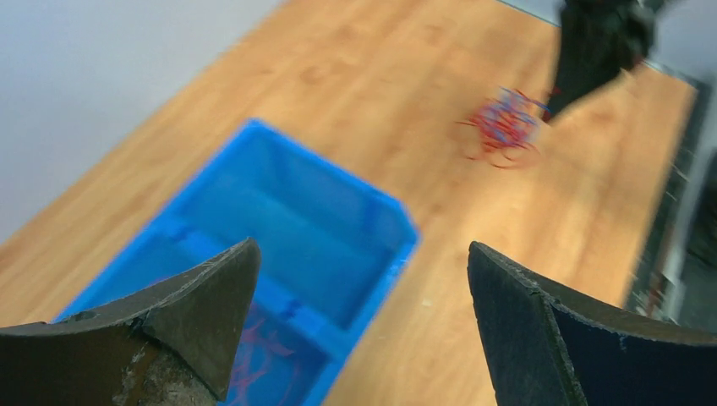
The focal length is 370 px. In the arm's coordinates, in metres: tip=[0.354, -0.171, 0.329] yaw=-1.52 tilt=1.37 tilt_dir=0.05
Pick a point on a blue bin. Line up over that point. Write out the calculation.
Blue bin: pixel (332, 230)
Where the gripper would land: (364, 345)
Gap right in the image ≈ -0.043 m
Gap up in the image ≈ 0.142 m
Image right, in the arm's axes = (cos(yaw), sin(yaw)) = (cos(-1.52), sin(-1.52)) = (0.051, -0.999)
Image up, in the arm's axes = (-sin(yaw), cos(yaw)) = (0.999, 0.051)
Move = gap right × image right + gap up × image up = -0.043 × (0.051, -0.999) + 0.142 × (0.999, 0.051) = (0.140, 0.050) m
New position = tip + move = (0.354, -0.171) + (0.140, 0.050) = (0.494, -0.121) m
Length of the move = √(0.140² + 0.050²) = 0.149 m
Lined up before moving (within 0.02 m)? 0.149 ≥ 0.02, so no
